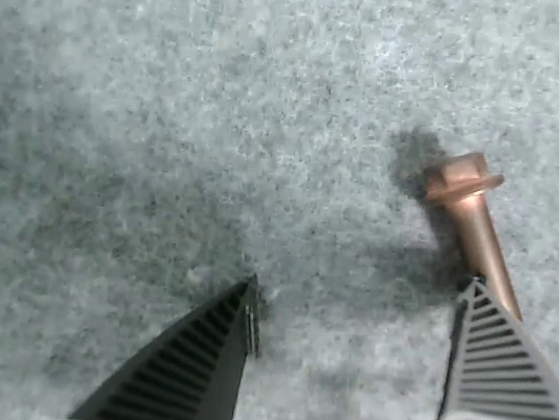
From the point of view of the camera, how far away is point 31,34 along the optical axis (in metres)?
0.108

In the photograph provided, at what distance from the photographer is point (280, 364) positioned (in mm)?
108

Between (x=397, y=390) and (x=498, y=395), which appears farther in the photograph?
(x=397, y=390)

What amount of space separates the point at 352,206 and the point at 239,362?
44mm

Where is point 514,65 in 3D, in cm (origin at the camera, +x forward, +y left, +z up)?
(12.0, -5.9, 3.6)

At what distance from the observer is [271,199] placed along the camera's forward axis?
0.111 meters

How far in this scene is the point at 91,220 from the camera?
0.107 metres

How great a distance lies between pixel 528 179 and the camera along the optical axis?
0.118 metres

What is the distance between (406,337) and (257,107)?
65mm

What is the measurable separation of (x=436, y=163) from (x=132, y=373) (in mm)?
82

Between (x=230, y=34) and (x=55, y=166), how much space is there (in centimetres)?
5.0

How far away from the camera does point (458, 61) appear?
11.8cm

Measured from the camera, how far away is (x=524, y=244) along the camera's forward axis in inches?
4.60

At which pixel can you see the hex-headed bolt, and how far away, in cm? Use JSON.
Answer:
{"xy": [470, 228], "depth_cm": 10.6}

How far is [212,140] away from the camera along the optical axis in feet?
0.363

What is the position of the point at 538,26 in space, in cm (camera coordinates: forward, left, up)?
(12.1, -6.6, 4.7)
